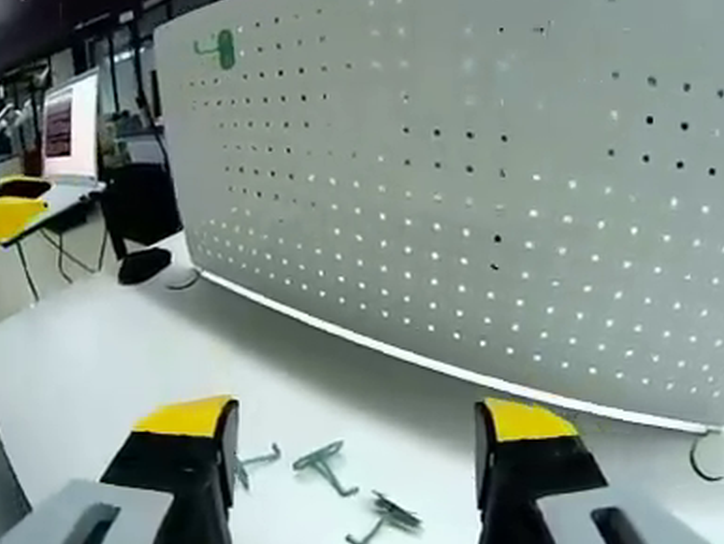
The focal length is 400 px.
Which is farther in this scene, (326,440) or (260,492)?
(326,440)

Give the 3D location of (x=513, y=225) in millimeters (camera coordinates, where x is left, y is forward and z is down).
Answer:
(-113, 279, -32)

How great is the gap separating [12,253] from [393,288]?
372.7 cm

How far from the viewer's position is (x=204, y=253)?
1.778 ft

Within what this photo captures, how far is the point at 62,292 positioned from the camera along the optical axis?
522mm

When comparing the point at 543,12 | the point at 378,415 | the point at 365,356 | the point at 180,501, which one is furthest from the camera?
the point at 365,356

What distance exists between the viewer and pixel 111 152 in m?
3.494

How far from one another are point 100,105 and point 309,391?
0.687 metres

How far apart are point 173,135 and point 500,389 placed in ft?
1.646

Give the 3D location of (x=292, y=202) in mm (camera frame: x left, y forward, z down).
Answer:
(70, 394, -70)

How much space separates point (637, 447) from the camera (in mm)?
260

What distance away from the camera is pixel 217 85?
37.9cm

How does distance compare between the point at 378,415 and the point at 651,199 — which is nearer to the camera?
the point at 651,199

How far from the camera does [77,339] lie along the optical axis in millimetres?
423

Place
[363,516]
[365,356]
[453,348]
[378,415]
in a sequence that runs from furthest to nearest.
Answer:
[365,356], [453,348], [378,415], [363,516]

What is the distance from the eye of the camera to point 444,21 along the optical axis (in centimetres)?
23.3

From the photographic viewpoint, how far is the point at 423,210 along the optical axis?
1.034ft

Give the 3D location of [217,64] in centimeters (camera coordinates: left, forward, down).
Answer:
(15.7, 36.5, -22.2)

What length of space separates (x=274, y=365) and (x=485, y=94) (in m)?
0.325

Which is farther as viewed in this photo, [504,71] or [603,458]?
[603,458]

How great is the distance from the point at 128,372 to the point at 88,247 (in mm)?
2867

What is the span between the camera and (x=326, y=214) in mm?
376

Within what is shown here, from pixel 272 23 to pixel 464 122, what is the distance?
205 mm
